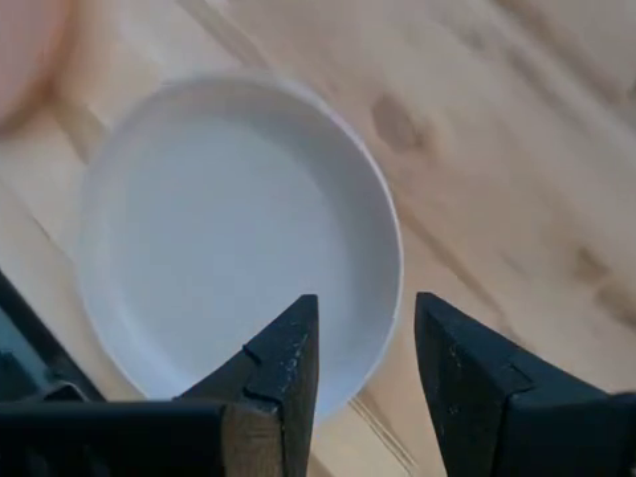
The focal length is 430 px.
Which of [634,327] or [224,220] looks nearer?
[634,327]

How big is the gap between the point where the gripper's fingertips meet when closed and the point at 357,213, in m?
0.107

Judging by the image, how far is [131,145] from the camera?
249 mm

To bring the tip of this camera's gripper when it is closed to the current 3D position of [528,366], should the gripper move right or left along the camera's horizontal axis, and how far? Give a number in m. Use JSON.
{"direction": "right", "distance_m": 0.021}

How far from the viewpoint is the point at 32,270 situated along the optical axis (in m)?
0.289

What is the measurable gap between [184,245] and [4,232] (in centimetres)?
14.2

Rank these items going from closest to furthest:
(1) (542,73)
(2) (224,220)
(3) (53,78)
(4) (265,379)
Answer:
(4) (265,379) < (1) (542,73) < (2) (224,220) < (3) (53,78)

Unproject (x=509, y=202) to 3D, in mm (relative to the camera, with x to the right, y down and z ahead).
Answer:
(88, -17, 194)

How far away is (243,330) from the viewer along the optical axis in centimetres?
24.3

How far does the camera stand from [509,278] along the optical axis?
7.82 inches

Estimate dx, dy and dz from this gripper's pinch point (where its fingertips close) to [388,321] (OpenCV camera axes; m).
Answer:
(0.020, 0.020, 0.092)

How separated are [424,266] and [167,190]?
149 mm

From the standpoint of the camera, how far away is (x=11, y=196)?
28.6 centimetres

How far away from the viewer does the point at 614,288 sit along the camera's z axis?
0.609 feet

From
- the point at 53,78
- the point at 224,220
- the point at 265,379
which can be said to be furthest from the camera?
the point at 53,78

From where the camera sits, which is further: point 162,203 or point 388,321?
point 162,203

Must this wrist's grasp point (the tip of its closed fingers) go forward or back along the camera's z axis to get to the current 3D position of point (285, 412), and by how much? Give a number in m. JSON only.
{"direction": "back", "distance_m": 0.050}

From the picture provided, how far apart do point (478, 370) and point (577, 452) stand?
0.022 metres

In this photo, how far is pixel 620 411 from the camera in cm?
4.1

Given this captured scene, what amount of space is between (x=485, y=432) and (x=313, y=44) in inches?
7.71

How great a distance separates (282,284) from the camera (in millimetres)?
233

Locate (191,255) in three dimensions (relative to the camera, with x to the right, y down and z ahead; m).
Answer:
(-0.072, 0.010, 0.248)

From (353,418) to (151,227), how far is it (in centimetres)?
15.7

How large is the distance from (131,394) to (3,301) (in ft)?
0.381

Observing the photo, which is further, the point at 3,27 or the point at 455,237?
the point at 3,27

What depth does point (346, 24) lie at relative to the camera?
0.207m

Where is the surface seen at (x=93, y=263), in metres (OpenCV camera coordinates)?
(-0.136, 0.015, 0.262)
